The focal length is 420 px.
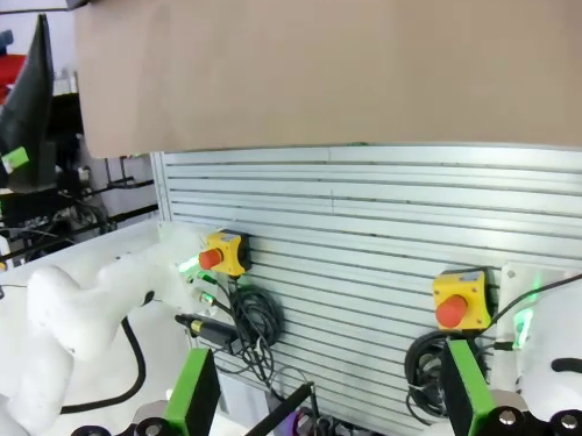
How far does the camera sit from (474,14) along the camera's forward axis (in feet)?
1.240

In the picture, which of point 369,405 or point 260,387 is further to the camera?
point 260,387

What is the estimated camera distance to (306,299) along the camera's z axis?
828 millimetres

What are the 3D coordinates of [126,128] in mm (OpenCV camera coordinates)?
(-339, -184, 815)

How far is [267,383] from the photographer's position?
0.951 metres

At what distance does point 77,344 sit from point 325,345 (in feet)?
1.592

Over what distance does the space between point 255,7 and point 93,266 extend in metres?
0.872

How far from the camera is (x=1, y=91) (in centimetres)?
155.8

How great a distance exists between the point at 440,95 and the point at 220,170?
0.545m

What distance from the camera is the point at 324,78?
1.680 feet

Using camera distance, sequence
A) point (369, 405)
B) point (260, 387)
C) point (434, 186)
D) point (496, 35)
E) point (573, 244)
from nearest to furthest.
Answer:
1. point (496, 35)
2. point (573, 244)
3. point (434, 186)
4. point (369, 405)
5. point (260, 387)

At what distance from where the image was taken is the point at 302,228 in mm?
782

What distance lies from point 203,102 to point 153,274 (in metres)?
0.393

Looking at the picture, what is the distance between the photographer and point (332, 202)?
0.723m

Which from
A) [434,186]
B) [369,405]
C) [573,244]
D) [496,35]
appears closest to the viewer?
[496,35]

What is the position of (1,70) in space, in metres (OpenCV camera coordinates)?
(-1.300, -0.665, 1.501)

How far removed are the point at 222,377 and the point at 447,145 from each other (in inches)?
33.84

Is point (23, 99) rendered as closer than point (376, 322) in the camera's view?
Yes

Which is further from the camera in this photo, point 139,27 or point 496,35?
point 139,27

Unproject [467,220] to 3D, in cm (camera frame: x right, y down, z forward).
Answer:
(25.6, 0.2, 58.1)

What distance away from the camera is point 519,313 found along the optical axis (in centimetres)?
53.7

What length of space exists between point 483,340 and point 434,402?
157mm

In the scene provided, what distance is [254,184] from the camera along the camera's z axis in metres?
0.827
